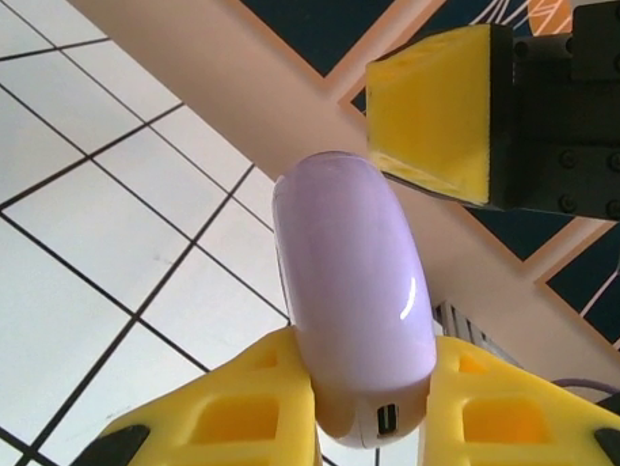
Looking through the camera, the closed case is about 74 millimeters away.
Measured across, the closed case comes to 21 millimeters.
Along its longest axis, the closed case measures 44 millimeters.
